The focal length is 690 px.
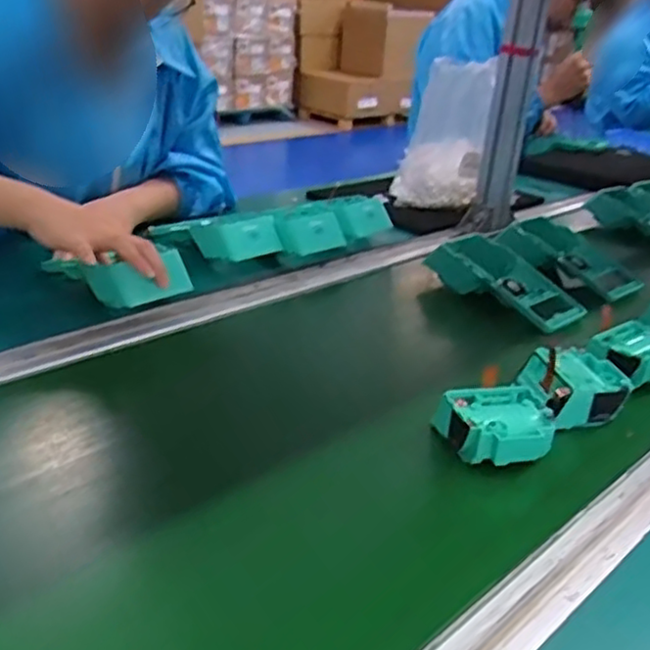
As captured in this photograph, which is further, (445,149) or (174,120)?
(445,149)

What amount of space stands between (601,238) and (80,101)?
816 millimetres

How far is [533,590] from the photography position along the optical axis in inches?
16.32

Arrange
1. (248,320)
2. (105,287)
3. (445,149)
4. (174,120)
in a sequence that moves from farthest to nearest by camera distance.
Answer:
(445,149)
(174,120)
(248,320)
(105,287)

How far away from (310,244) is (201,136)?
0.30m

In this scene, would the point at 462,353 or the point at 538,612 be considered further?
the point at 462,353

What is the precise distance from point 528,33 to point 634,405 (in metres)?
0.61

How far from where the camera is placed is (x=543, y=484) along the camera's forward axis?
0.60 metres

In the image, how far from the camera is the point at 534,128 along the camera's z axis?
168.1 cm

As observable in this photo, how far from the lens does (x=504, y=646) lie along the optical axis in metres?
0.38

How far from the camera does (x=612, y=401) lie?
57.8cm

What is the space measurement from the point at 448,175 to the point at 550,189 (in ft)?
0.96

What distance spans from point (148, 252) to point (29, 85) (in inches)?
12.48

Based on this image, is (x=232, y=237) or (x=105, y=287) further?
(x=232, y=237)

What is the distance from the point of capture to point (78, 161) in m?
0.88

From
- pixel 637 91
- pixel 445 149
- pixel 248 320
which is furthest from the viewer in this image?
pixel 637 91

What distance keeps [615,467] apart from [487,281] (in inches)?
11.22

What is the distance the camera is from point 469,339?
33.00 inches

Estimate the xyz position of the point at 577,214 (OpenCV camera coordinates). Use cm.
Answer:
(43.1, -18.8, 118.8)

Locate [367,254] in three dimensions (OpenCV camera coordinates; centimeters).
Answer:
(5.7, -9.5, 92.9)

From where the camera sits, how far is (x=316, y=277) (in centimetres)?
84.1

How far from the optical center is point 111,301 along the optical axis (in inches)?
27.35

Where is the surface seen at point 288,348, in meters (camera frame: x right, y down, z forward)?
(-0.043, 0.028, 0.815)
